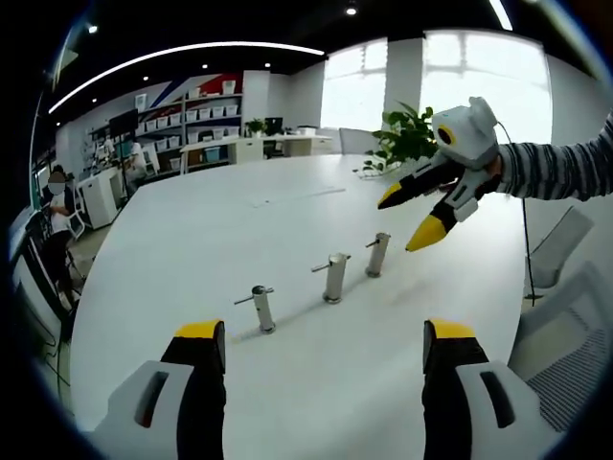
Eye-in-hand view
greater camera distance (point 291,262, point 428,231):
Point 291,262
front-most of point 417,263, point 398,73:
Point 417,263
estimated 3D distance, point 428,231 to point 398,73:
320.2 centimetres
